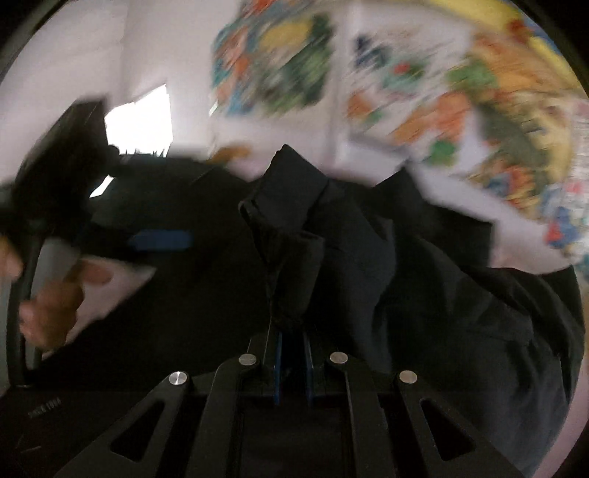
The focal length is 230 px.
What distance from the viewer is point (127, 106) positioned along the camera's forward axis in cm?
111.0

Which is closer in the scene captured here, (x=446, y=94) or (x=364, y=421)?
(x=364, y=421)

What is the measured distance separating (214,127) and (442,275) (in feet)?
2.971

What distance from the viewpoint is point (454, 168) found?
1.169ft

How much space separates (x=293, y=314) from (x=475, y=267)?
334 millimetres

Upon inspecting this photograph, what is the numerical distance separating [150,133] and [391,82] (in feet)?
4.746

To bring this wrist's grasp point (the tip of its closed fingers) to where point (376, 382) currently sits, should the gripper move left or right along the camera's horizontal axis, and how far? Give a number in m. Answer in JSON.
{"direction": "right", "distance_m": 0.029}

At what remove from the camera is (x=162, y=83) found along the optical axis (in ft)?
2.648

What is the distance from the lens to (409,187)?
0.306 m

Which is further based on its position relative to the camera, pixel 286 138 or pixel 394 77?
pixel 286 138

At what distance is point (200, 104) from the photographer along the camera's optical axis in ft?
2.403

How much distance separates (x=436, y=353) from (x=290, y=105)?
2.053 ft

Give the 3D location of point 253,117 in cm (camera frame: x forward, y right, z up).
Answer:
(61.5, -12.1, 43.8)

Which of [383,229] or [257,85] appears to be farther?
[257,85]

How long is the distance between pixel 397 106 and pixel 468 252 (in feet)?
1.066

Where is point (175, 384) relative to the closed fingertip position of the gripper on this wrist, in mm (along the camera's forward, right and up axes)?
(-71, -40, -6)

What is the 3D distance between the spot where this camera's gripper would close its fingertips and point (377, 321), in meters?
0.063

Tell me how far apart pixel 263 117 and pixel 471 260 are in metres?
0.650

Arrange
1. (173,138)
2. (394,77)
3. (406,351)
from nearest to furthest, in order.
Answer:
(406,351) < (394,77) < (173,138)

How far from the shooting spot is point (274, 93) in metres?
0.522

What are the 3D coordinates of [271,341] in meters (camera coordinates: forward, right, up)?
(0.090, -0.008, -0.036)

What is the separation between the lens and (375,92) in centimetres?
36.9

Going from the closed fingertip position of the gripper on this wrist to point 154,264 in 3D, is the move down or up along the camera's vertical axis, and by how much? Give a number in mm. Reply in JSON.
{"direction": "up", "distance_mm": 27}

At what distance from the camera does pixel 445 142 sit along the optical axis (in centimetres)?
33.8

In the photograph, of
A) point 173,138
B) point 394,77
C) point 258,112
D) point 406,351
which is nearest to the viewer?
point 406,351

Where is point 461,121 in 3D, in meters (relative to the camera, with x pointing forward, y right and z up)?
(0.289, 0.339, 0.266)

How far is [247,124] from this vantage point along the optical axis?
64.5cm
